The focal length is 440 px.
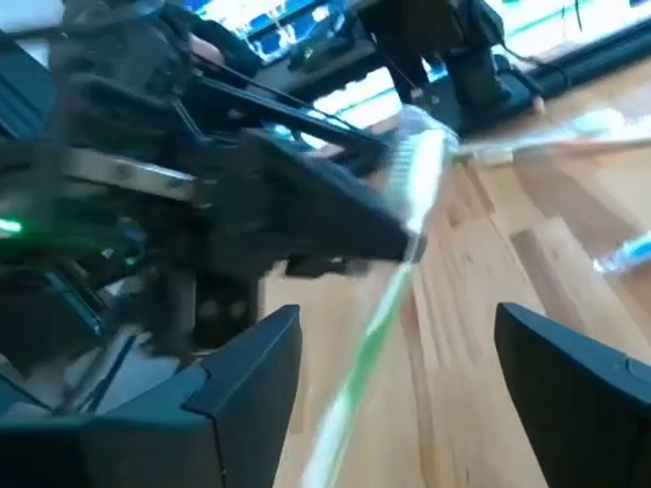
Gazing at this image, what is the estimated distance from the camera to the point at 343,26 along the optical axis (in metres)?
0.94

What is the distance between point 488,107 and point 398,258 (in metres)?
0.42

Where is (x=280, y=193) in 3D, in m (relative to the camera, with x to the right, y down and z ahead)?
(-0.017, -0.020, 0.172)

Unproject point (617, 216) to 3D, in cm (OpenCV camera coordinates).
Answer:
(21.8, -2.1, 30.8)

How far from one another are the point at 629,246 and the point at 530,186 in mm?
131

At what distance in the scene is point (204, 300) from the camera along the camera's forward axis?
0.690 ft

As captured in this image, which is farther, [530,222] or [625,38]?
[625,38]

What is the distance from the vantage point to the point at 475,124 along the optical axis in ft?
1.64

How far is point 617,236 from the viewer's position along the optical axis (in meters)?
0.29

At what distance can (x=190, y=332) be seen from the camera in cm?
20.6

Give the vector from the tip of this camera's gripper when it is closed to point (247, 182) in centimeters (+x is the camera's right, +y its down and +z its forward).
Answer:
(-5.0, -4.3, 6.8)

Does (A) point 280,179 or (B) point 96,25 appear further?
(B) point 96,25

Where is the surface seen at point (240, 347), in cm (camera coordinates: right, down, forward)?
(-1.5, 1.9, 8.2)

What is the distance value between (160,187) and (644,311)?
268mm

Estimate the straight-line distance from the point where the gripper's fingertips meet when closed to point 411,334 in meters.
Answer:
0.22

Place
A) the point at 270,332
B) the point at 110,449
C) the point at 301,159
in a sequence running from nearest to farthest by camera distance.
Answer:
the point at 110,449
the point at 270,332
the point at 301,159

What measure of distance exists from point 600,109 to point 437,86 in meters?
0.24

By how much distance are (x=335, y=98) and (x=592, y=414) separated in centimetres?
93.1

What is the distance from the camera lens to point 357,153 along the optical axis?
570 millimetres

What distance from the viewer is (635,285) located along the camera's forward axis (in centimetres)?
25.9

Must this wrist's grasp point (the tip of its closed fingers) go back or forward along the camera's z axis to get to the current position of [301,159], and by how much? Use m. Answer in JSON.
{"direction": "forward", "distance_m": 0.061}

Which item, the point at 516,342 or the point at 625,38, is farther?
the point at 625,38

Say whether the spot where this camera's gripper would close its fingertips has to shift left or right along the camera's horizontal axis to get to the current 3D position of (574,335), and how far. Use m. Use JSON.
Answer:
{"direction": "right", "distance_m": 0.028}

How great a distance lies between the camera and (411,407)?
0.896 ft

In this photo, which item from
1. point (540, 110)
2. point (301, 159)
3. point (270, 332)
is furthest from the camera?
point (540, 110)

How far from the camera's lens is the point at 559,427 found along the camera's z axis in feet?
0.25

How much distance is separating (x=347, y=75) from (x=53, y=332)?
237.8 centimetres
